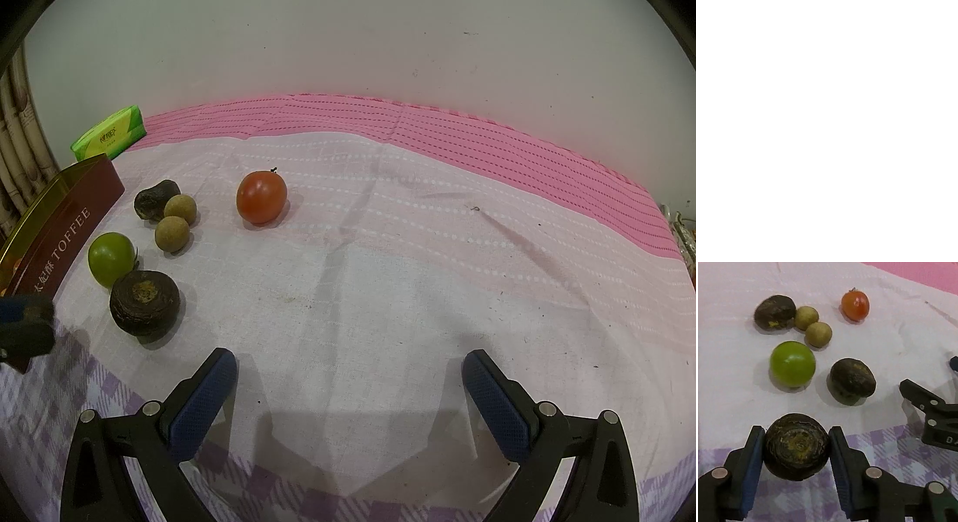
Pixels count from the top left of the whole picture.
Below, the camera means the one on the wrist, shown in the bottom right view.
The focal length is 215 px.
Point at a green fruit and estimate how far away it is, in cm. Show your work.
Pixel: (792, 364)
Endpoints: (792, 340), (792, 389)
Span in pixels = 389 - 340 = 49 px
Actual span: about 3.9 cm
Distance = focal length * actual span / span in pixels = 215 * 3.9 / 49 = 17.1 cm
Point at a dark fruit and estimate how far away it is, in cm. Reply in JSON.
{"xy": [796, 451], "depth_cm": 10.5}
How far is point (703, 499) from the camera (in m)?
0.06
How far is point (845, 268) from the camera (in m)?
0.28
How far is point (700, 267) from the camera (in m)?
0.24
